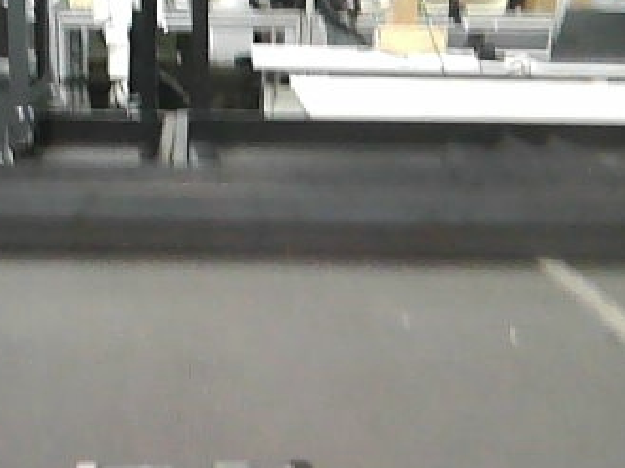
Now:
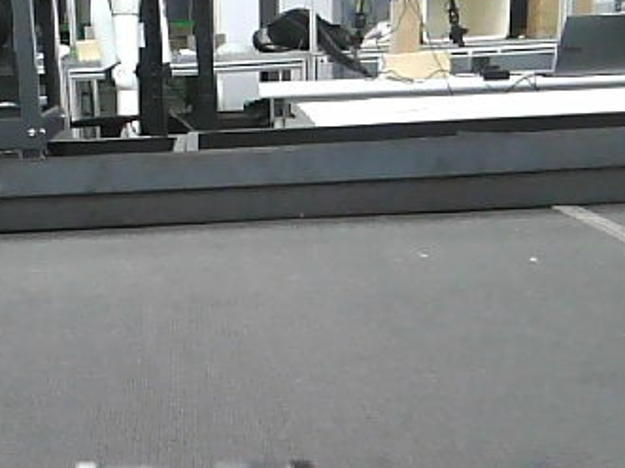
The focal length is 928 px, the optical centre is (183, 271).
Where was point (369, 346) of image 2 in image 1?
[347, 442]
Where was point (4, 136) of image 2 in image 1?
out of view
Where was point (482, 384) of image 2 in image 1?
out of view
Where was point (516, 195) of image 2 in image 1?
[501, 247]
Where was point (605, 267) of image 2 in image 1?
[582, 350]
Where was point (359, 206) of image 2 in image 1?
[346, 248]
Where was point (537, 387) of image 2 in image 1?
out of view
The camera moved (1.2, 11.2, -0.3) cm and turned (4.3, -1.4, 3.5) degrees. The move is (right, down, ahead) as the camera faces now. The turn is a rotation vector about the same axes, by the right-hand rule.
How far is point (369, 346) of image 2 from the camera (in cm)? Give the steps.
In image 1: (347, 442)
Lens distortion: small
Without the rotation = (347, 442) rotated by (-4.3, 1.4, -3.5) degrees = (386, 505)
Parallax in y = 505 - 346 = 159 px
Pixels from centre = 505 - 271 = 234 px
Depth = (focal length · move down - pixels from centre · move ahead) / parallax = (928 · 11.2 - 234 · (-0.3)) / 159 = (10393.6 - (-70.2)) / 159 = 10463.8 / 159 = 65.8 cm
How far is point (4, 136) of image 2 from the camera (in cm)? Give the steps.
In image 1: out of view, so can't triangulate
Depth ≈ 173.9 cm
